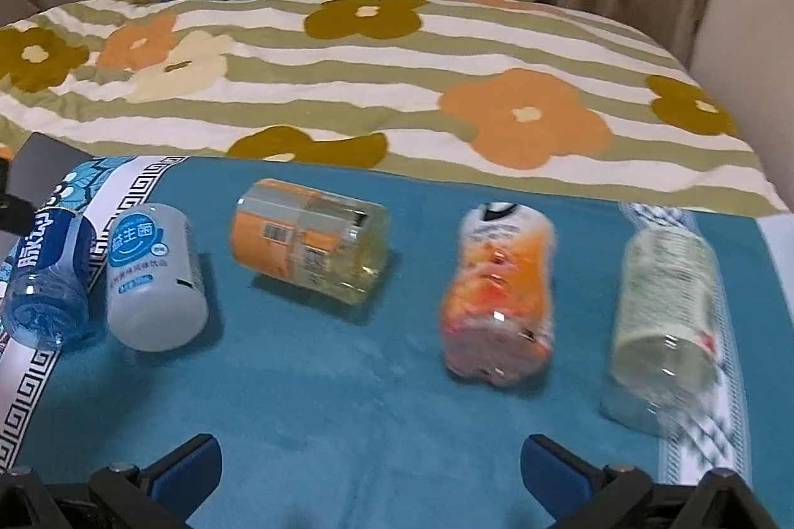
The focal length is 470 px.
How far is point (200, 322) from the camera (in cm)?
26.9
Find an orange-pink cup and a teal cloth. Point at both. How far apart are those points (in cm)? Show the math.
Orange-pink cup: pixel (502, 299), depth ≈ 21.9 cm
Teal cloth: pixel (325, 381), depth ≈ 26.7 cm
Offset across the image ≈ 9.9 cm
Depth offset = 26.7 - 21.9 = 4.8 cm
Total distance = sqrt(offset across the image^2 + depth offset^2) = sqrt(9.9^2 + 4.8^2) = 11.0 cm
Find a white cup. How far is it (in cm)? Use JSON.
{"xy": [155, 286], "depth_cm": 23.8}
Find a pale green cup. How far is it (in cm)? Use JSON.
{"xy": [666, 299], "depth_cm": 21.3}
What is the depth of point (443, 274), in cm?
29.9
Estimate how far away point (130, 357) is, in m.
0.28
